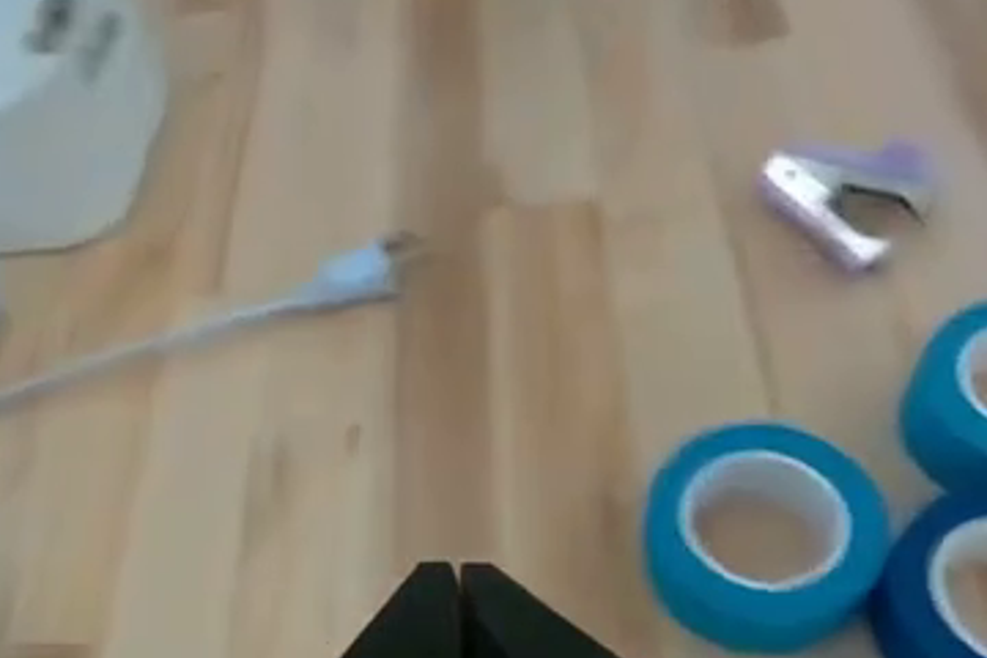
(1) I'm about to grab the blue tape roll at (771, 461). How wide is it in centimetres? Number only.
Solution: 6.1
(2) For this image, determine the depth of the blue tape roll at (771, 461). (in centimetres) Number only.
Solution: 25.0
